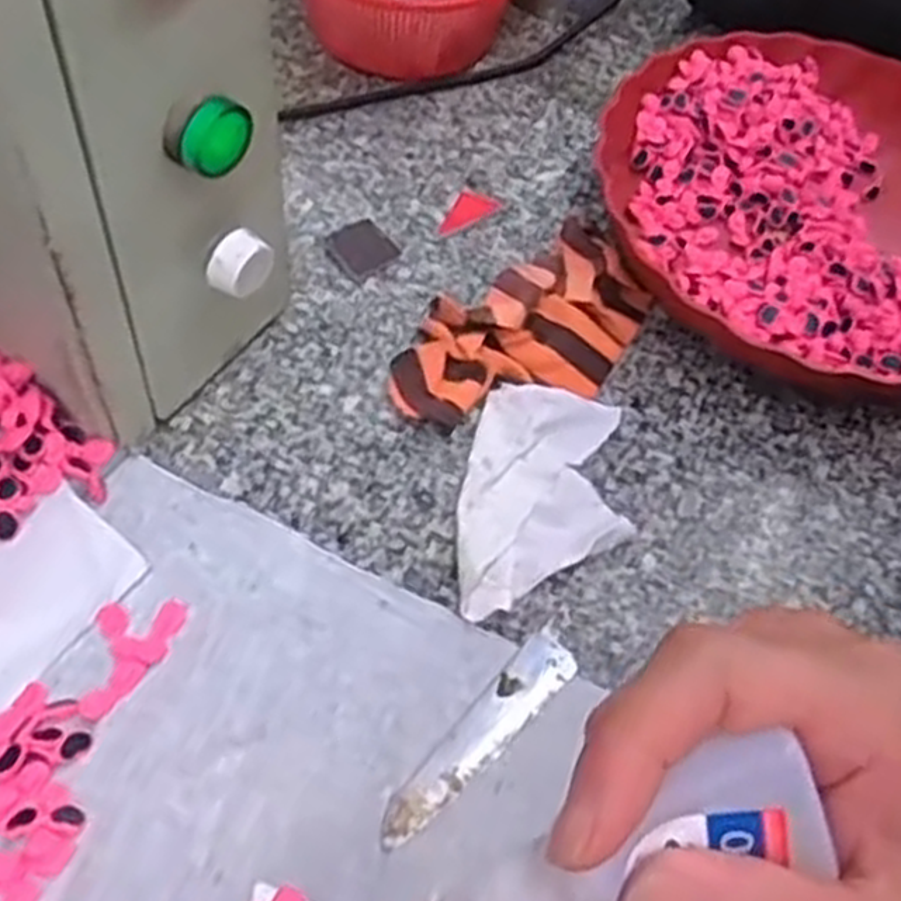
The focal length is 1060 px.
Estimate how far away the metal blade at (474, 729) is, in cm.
38.9
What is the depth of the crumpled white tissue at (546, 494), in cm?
45.2
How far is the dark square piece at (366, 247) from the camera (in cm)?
53.0
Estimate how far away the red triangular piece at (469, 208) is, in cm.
55.7
